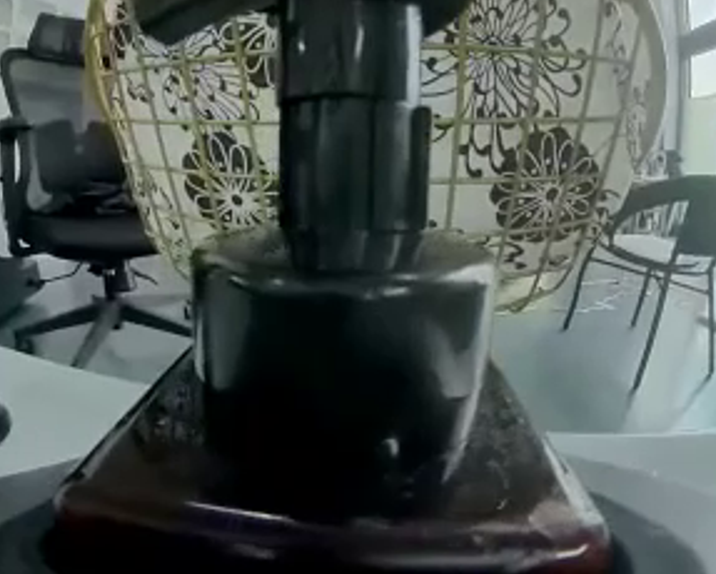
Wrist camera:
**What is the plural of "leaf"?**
The plural of "leaf" is "leaves".

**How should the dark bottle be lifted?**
Upright, without pressing the top

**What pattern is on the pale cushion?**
Flowers

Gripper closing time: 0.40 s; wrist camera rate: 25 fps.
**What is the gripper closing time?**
0.40 s

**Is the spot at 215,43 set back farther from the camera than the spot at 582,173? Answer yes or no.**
No.

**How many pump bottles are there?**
One

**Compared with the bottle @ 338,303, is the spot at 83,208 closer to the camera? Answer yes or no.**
No.

